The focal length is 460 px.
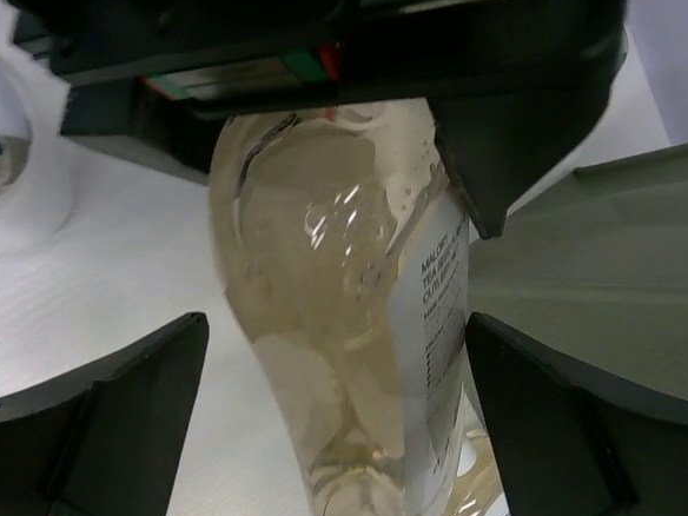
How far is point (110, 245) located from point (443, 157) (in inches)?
9.61

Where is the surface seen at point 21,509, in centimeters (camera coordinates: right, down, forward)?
(-4.6, 3.6, 6.4)

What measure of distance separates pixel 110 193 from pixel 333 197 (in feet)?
0.768

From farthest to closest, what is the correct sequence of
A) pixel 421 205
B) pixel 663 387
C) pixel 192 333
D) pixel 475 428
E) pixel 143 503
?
pixel 475 428
pixel 663 387
pixel 192 333
pixel 143 503
pixel 421 205

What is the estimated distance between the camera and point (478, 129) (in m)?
0.062

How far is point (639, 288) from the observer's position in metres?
0.203

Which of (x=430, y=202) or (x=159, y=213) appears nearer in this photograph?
(x=430, y=202)

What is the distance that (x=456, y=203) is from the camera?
94 millimetres

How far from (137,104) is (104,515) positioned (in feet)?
0.254

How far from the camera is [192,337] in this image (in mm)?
136

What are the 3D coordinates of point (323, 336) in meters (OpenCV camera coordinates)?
(-0.004, 0.015, 0.087)

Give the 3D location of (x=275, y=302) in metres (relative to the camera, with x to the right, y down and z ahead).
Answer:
(-0.013, 0.008, 0.087)

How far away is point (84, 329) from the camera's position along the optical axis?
0.259 meters

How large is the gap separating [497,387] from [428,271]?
5.1cm

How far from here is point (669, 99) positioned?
0.497 meters

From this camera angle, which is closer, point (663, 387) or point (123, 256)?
point (663, 387)

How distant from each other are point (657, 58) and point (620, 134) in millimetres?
102

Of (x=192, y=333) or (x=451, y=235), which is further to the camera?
(x=192, y=333)

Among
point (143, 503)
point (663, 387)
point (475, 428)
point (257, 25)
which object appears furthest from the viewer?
point (475, 428)

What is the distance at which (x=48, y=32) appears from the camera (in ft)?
0.217

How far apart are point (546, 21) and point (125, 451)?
0.337 feet

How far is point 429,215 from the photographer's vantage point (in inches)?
3.19

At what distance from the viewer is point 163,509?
113mm
